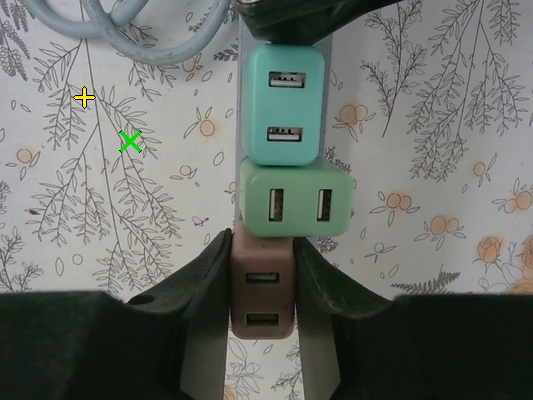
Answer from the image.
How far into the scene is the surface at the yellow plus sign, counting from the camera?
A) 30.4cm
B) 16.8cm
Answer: B
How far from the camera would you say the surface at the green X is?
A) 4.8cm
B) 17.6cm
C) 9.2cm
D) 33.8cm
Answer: B
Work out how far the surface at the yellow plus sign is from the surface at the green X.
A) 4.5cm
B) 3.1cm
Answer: B
